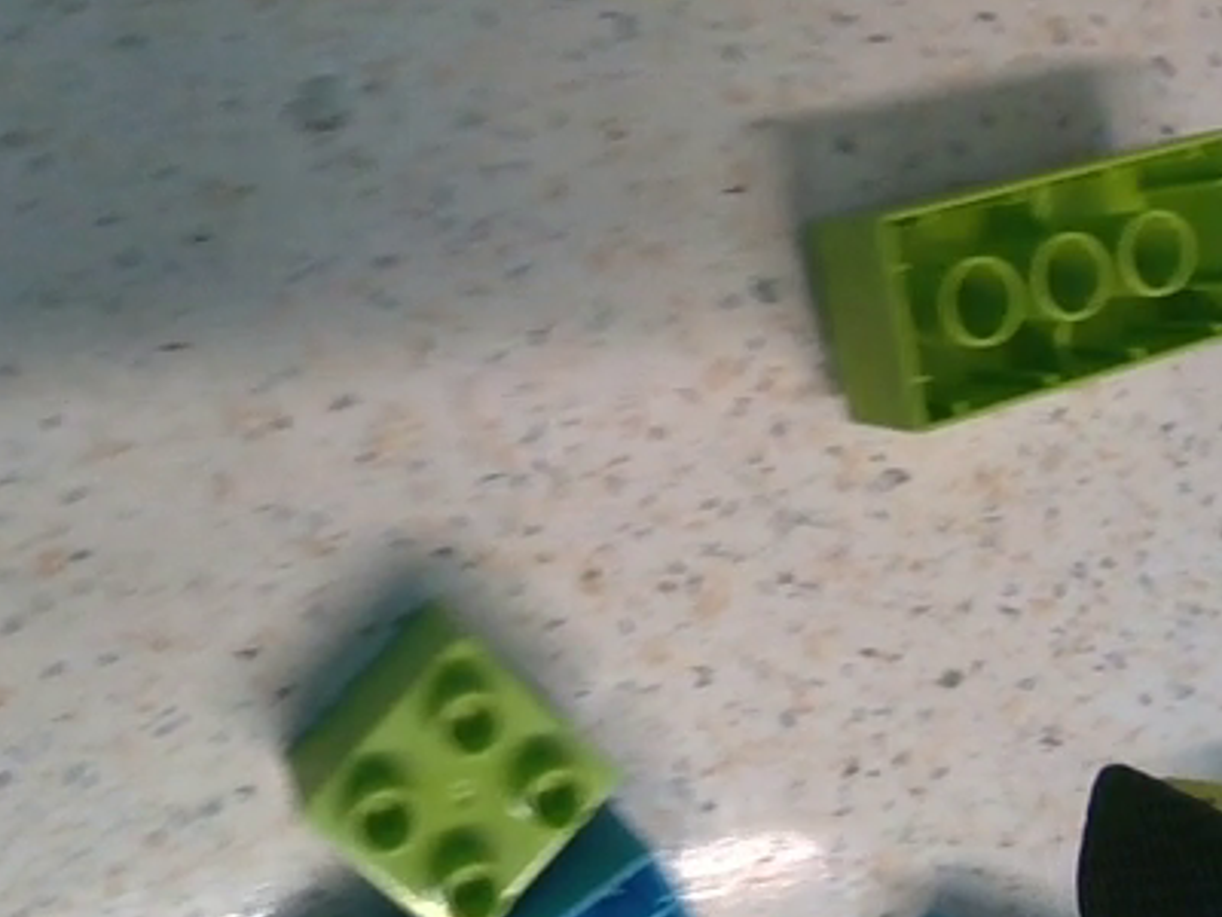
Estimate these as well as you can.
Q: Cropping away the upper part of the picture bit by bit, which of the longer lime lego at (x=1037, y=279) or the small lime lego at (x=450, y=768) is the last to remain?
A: the small lime lego
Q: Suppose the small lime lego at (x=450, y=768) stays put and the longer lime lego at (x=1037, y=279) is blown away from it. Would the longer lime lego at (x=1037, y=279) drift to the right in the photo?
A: yes
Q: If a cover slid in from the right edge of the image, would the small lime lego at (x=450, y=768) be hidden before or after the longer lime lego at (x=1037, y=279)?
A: after
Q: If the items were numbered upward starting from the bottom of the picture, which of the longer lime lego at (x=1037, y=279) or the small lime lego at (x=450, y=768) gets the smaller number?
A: the small lime lego
